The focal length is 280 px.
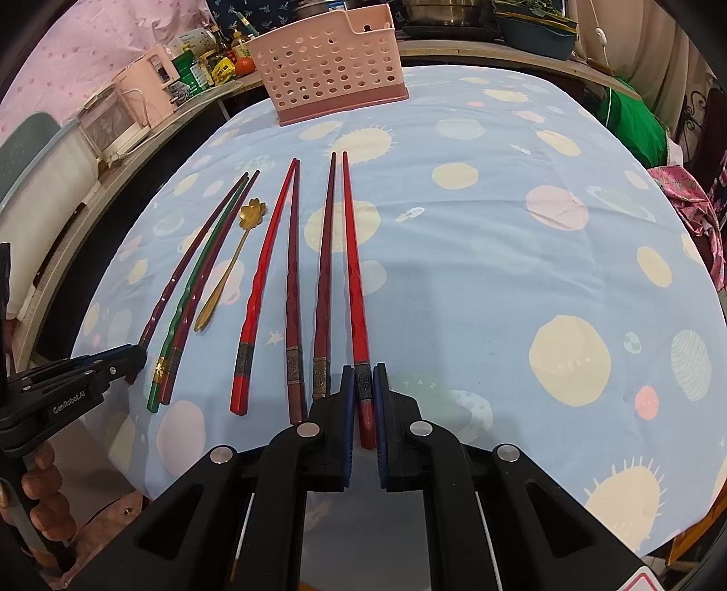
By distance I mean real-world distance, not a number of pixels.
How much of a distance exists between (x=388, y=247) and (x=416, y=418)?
0.355ft

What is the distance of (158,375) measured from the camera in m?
0.153

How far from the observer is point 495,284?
0.447ft

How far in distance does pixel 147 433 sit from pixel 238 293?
0.121m

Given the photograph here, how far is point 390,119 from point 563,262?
23.2cm

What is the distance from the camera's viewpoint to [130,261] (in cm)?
25.1

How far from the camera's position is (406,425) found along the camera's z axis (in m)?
0.077

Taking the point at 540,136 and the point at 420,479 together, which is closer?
the point at 420,479

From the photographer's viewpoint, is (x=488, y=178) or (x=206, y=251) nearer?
(x=488, y=178)

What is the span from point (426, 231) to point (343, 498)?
0.150 meters

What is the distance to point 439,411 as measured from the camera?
11.2cm

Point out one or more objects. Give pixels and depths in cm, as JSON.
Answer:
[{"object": "pink basket", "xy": [325, 64], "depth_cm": 25.0}, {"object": "bright red chopstick", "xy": [353, 273], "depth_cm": 15.8}]

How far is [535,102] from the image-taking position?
0.250 m

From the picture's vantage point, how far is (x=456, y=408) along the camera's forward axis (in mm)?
111

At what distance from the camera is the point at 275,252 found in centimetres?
18.5

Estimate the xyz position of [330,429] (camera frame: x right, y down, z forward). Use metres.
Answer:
(-0.011, 0.037, 0.078)

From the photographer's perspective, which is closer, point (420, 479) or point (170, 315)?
point (420, 479)

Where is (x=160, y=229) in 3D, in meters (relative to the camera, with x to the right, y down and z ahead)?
(-0.245, -0.090, 0.262)
